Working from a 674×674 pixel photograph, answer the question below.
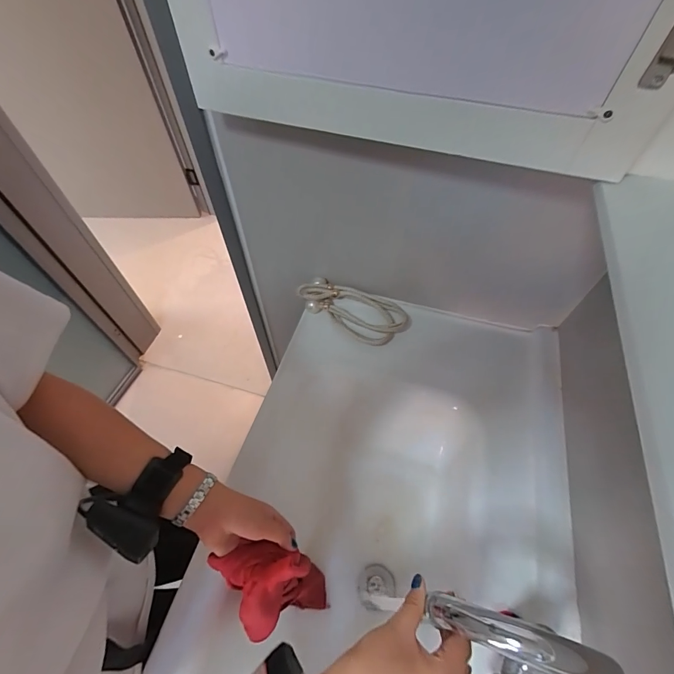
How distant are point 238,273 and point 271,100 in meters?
0.452

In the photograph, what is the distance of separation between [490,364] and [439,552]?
35.7cm

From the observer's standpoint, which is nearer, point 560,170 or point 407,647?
point 407,647

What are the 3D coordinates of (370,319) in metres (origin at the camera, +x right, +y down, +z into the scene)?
(0.071, -0.037, 0.737)

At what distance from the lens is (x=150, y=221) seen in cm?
208.0

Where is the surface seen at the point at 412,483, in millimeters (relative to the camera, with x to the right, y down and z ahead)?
(140, 274, 649)

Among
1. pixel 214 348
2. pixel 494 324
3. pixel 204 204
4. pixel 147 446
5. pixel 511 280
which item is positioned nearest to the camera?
pixel 147 446

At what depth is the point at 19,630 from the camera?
8.77 inches

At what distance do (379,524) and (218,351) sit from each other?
1.169 meters

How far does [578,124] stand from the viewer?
35.0 cm

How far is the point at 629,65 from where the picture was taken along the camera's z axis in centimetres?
30.5

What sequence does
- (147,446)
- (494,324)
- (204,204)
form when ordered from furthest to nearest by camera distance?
1. (204,204)
2. (494,324)
3. (147,446)

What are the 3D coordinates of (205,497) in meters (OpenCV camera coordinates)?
(-0.141, 0.173, 0.373)

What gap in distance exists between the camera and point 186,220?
206.9 cm

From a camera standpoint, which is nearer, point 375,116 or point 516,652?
point 516,652

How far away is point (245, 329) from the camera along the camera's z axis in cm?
159.3

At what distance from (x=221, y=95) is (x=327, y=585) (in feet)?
2.510

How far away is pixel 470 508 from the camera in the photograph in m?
0.571

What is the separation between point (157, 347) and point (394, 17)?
1.624 meters

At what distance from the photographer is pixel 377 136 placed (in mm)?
423

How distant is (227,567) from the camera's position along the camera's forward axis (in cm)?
39.8

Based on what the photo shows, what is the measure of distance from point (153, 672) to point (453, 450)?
20.75 inches

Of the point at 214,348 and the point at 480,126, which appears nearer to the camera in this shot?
the point at 480,126
